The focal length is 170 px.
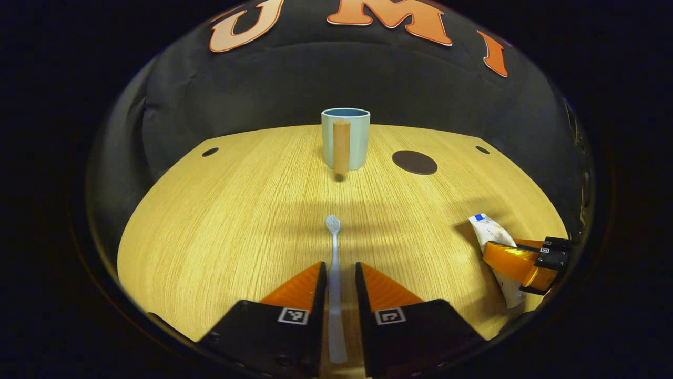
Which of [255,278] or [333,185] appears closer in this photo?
[255,278]

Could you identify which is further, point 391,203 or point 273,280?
point 391,203

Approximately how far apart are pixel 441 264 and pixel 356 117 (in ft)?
0.728

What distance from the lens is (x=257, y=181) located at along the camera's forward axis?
24.9cm

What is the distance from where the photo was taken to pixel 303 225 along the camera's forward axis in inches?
7.32

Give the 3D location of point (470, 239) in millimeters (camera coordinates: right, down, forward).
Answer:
(172, 69, 156)

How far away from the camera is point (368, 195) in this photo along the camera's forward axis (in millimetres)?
222

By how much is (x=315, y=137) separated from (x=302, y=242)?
0.938 feet

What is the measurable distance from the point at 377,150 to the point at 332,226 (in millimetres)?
210

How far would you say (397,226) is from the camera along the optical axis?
0.182 meters

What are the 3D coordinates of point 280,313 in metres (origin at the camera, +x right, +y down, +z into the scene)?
(-0.028, 0.070, 0.061)

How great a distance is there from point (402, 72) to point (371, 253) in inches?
17.63

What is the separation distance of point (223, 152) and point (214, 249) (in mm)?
306

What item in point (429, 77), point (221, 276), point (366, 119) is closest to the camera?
point (221, 276)

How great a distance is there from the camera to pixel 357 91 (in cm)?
34.8

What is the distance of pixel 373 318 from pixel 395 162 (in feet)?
0.891

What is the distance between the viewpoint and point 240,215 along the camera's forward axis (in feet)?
0.642

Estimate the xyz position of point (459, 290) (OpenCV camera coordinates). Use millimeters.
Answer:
(130, 117, 111)

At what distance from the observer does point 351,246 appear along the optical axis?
0.165 meters

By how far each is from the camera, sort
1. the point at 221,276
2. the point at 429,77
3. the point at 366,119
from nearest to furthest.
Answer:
the point at 221,276 < the point at 366,119 < the point at 429,77

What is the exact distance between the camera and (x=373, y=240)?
0.170 meters

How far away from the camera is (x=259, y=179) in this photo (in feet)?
0.832

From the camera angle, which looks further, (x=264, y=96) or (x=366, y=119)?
(x=264, y=96)
